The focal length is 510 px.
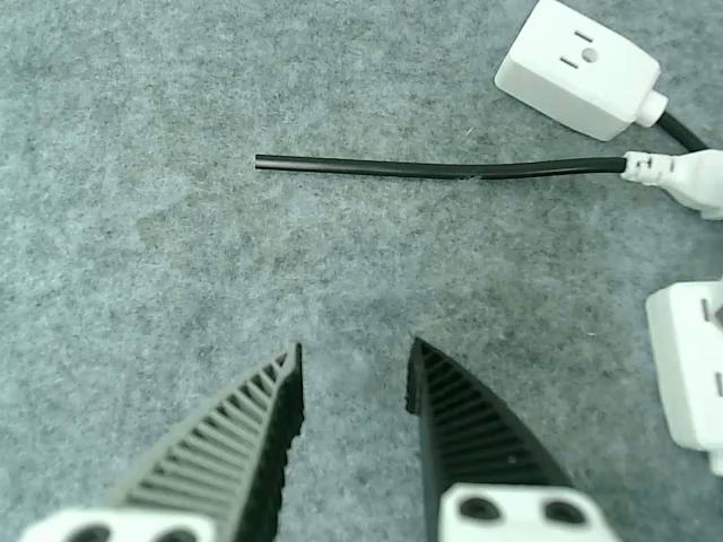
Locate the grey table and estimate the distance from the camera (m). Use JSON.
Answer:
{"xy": [137, 283], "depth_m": 0.146}

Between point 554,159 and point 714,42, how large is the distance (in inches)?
2.34

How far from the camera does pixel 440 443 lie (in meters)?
0.091

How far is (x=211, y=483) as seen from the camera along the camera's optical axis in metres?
0.078

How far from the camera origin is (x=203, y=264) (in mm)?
147

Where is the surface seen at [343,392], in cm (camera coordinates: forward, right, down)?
(13.9, -0.2, 3.4)

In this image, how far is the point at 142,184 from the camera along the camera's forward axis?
0.152 meters

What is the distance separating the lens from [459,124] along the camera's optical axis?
0.502ft

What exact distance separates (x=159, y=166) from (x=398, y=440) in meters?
0.104

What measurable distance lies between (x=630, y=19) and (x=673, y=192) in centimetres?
5.5

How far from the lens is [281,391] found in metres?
0.099

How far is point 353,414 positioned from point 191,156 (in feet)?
0.290

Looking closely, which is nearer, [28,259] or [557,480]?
[557,480]

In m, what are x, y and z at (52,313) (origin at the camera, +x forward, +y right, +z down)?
(0.145, -0.084, 0.013)

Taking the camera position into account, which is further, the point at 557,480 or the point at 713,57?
the point at 713,57

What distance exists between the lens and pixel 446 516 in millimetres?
72

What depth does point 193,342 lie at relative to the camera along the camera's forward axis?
143 mm
